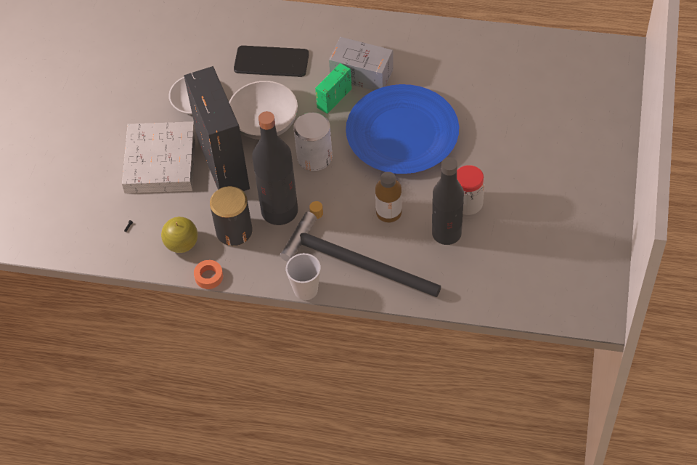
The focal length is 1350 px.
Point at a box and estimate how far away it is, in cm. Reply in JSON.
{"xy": [159, 157], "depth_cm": 280.2}
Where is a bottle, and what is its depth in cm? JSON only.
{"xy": [447, 205], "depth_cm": 257.9}
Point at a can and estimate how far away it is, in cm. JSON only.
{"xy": [313, 141], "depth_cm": 272.0}
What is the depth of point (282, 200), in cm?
266.8
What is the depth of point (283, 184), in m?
2.629
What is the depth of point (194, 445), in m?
3.343
